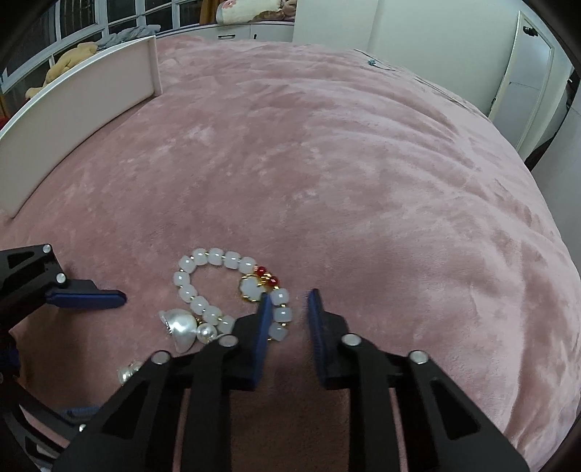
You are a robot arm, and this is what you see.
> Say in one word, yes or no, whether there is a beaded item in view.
Yes
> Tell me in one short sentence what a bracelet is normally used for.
It is worn around the wrist as jewelry.
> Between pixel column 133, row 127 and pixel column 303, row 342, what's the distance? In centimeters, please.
That's roughly 27.5 cm.
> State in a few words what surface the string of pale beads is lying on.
A pinkish-brown cloth
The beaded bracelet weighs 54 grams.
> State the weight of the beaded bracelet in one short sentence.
The beaded bracelet weighs 54 grams.
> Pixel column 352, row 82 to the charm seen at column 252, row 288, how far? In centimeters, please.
It comes to 34.3 cm.
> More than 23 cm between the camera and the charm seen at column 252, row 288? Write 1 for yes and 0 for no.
0
